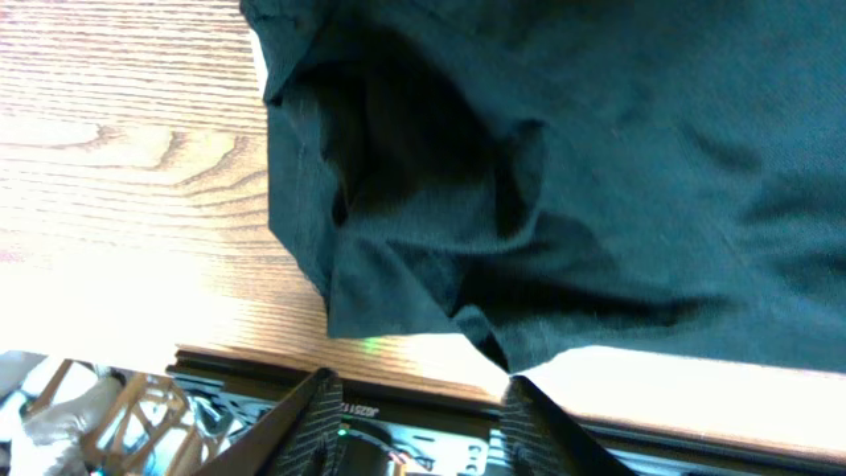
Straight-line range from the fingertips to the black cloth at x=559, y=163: 99 millimetres.
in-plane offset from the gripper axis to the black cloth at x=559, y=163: Right 49 millimetres; up 28 millimetres.
